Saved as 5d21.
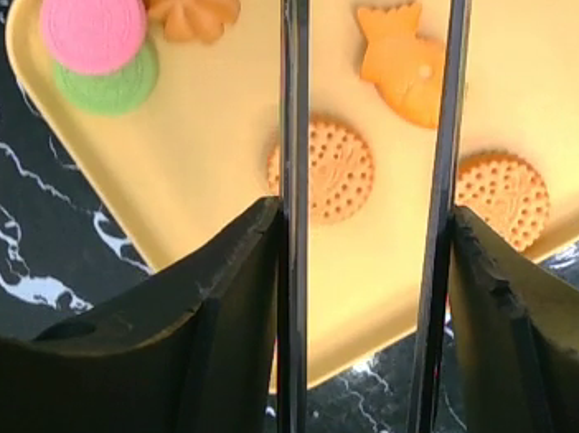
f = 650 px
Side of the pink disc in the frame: left.
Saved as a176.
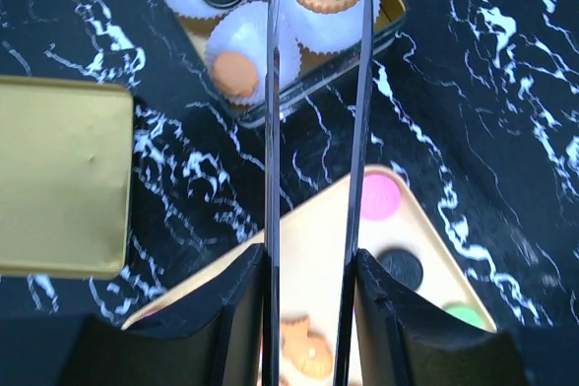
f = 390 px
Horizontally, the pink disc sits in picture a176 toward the right.
